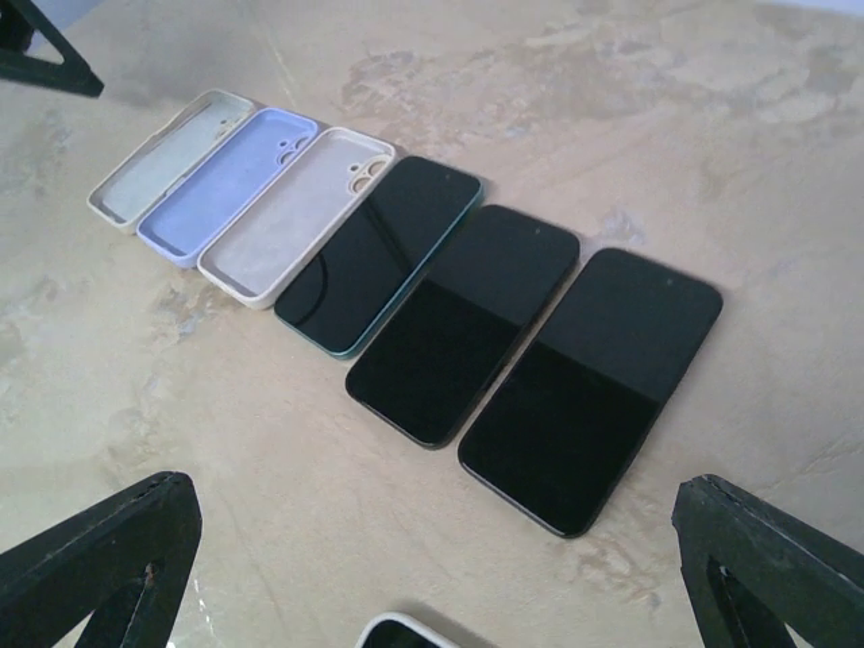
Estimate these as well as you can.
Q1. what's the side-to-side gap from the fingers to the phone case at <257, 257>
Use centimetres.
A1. left: 12.4

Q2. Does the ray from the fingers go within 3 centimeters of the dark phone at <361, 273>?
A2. Nope

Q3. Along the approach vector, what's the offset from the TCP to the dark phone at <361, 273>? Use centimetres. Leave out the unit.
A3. 23.5

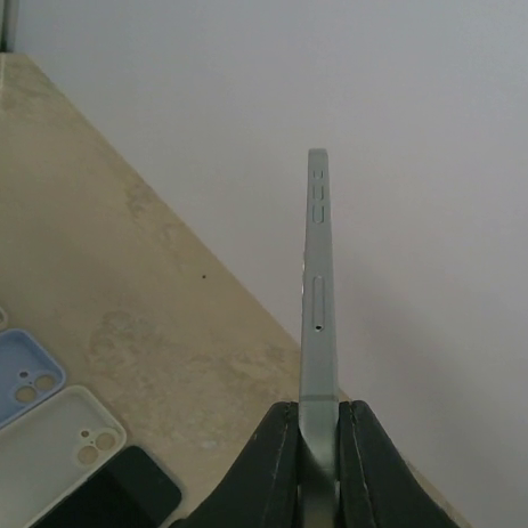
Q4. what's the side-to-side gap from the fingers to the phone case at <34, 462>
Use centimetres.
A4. left: 23.3

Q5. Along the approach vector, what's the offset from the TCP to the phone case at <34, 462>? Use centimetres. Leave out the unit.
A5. 18.1

